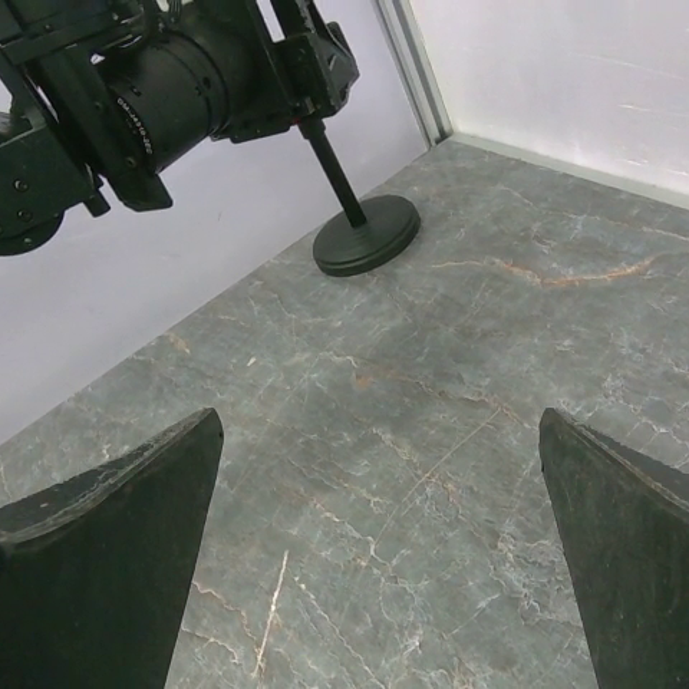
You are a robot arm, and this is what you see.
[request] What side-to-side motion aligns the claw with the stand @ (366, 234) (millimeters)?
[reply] Should be 16 mm left.
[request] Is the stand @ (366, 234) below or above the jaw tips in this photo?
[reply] In the photo, the stand @ (366, 234) is above the jaw tips.
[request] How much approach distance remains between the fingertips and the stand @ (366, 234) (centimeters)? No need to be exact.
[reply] Something like 35 cm.
